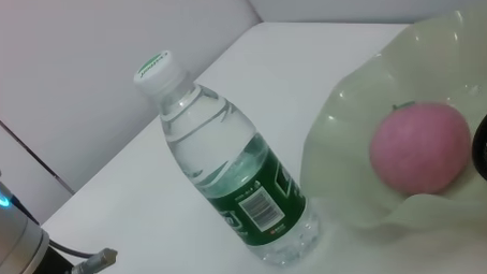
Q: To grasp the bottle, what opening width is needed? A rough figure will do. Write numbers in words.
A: fifty-eight millimetres
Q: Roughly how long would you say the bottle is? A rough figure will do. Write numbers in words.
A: one hundred eighty millimetres
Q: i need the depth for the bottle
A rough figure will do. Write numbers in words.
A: four hundred forty-six millimetres
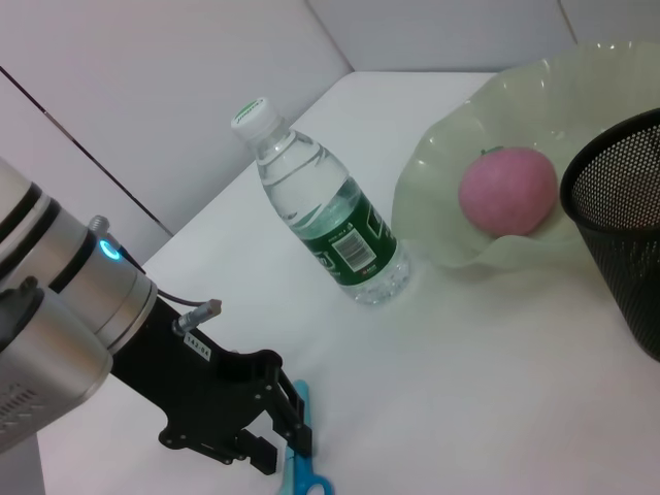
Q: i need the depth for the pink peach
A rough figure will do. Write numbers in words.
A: four hundred eighteen millimetres
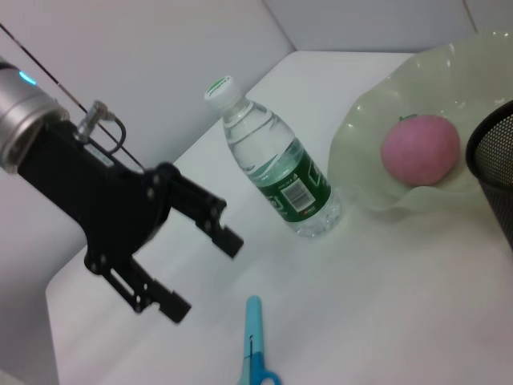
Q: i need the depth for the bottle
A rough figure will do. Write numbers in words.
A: four hundred forty millimetres
